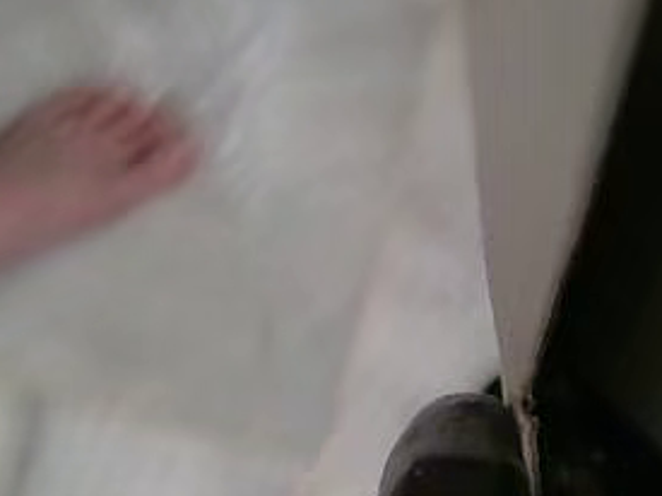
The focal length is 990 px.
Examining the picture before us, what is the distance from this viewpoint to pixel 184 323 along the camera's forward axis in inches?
26.23

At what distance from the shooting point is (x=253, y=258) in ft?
2.170

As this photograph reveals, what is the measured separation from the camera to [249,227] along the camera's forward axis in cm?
66.4

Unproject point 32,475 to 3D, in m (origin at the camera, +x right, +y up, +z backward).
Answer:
(-0.202, -0.156, -0.685)

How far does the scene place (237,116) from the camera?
673 mm

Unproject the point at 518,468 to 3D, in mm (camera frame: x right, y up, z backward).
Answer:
(14, -17, -73)

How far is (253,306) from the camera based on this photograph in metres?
0.658

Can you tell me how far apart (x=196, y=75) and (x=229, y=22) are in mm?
41

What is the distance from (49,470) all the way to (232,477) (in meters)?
0.130

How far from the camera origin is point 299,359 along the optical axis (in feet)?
2.130

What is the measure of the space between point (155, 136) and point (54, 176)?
0.225ft

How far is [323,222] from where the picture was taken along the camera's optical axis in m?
0.656

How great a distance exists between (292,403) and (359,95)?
0.679ft

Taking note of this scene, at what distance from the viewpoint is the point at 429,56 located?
655 millimetres

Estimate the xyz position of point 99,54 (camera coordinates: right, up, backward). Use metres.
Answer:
(-0.153, 0.128, -0.700)

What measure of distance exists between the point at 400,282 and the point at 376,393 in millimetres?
74

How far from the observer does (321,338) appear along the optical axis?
64.8cm
